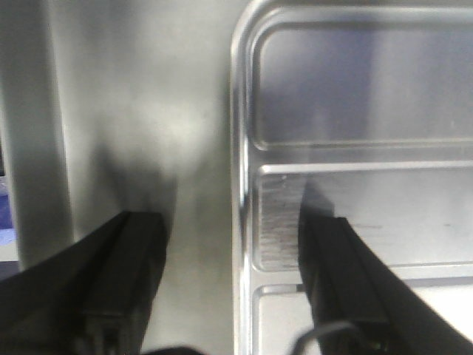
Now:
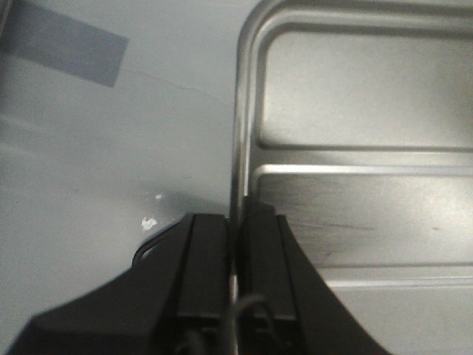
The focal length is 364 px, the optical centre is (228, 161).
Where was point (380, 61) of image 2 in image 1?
[380, 56]
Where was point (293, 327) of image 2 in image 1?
on the gripper
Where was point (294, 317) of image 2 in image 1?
on the gripper
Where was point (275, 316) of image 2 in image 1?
on the gripper
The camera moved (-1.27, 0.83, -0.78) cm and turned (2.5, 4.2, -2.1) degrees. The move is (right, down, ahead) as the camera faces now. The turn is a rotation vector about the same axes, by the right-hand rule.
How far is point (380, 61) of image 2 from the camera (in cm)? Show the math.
Match in image 1: (380, 56)
Lens distortion: small
With the camera's turn undone = (380, 56) rotated by (-2.5, -4.2, 2.1) degrees = (351, 81)
Disparity in x = 351 - 380 = -29 px
Pixels from centre = 351 - 228 = 123 px
Depth = (focal length * move right - pixels from centre * move ahead) / disparity = (364 * (-1.27) - 123 * (-0.78)) / (-29) = (-462.28 - (-95.94)) / (-29) = -366.34 / (-29) = 12.6 cm
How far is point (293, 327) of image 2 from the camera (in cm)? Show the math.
Match in image 1: it moves with the camera, so can't triangulate
Depth: about 6.8 cm
